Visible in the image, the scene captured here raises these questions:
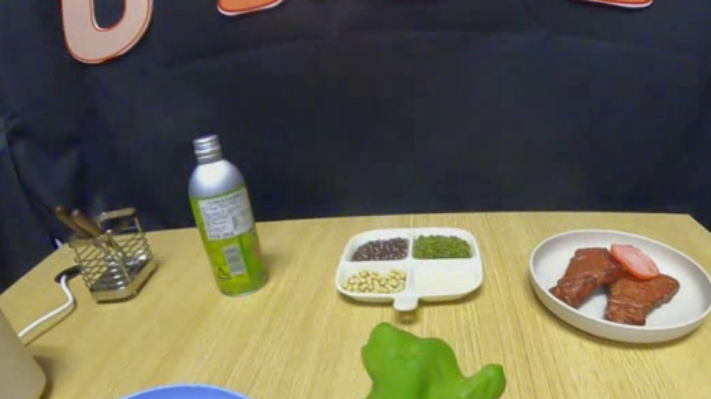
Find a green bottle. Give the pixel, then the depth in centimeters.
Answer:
[226,217], 47.6 centimeters

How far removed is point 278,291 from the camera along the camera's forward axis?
1.676 ft

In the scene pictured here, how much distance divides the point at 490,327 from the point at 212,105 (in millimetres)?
634

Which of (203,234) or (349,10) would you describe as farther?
(349,10)

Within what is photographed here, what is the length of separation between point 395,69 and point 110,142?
615mm

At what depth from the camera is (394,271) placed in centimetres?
49.3

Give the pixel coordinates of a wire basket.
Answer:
[112,256]

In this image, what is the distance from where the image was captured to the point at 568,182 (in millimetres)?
678

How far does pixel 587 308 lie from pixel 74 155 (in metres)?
1.083

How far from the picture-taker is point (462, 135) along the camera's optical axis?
69.2 centimetres

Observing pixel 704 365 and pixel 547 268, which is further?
pixel 547 268

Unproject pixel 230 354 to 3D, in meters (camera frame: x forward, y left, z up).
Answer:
(0.397, 0.125, -0.164)

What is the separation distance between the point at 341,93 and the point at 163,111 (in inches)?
13.82

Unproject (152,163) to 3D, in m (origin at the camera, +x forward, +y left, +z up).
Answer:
(0.855, 0.412, 0.105)

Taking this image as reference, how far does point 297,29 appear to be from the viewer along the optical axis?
680 mm

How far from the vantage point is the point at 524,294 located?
17.25 inches

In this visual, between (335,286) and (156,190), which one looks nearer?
(335,286)

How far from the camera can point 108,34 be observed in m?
0.750

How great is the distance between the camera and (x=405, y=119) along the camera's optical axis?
70.3 cm
